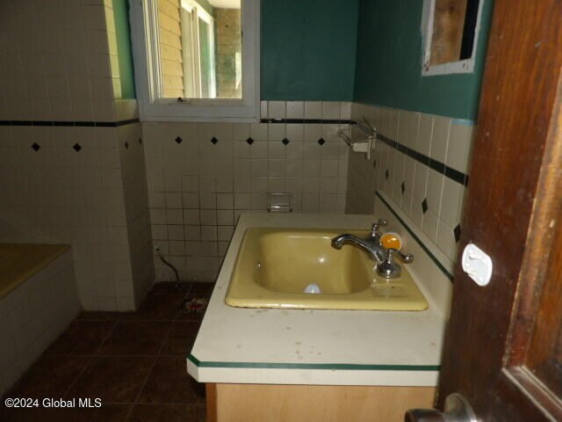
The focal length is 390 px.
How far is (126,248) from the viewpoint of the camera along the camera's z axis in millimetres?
2346

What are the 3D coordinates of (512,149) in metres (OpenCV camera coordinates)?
(0.22, -0.06, 0.36)

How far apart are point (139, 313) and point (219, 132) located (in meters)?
1.26

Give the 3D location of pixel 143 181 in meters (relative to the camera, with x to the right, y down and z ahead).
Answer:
(-0.91, -0.20, 2.58)

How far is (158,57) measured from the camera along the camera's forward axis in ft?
8.03

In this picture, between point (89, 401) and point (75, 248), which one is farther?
point (75, 248)

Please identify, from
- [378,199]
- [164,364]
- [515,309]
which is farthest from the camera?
[164,364]

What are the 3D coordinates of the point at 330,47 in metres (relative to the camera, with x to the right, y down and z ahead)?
(0.31, -1.01, 2.41)

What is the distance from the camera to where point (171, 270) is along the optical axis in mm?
2820

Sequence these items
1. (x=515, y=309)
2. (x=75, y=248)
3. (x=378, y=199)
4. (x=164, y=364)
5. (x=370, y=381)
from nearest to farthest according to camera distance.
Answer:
(x=515, y=309)
(x=370, y=381)
(x=378, y=199)
(x=164, y=364)
(x=75, y=248)

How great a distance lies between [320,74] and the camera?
96.6 inches

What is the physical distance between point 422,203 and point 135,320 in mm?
1937

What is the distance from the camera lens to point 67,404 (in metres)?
1.71

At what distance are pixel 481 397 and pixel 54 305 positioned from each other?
91.1 inches

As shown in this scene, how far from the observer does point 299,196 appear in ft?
8.77

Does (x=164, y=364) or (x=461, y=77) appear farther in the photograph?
(x=164, y=364)

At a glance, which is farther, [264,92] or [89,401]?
[264,92]

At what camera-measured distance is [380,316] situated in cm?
90

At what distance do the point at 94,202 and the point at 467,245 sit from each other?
7.35 feet

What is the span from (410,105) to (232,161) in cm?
157

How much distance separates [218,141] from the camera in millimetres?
2562

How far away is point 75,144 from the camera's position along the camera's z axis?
2188mm

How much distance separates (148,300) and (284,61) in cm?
179
